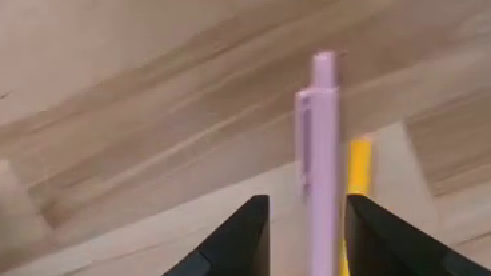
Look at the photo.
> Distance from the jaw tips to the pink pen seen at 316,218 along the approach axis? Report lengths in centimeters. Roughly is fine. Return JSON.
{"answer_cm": 4}
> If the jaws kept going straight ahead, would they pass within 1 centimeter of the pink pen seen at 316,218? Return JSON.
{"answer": false}
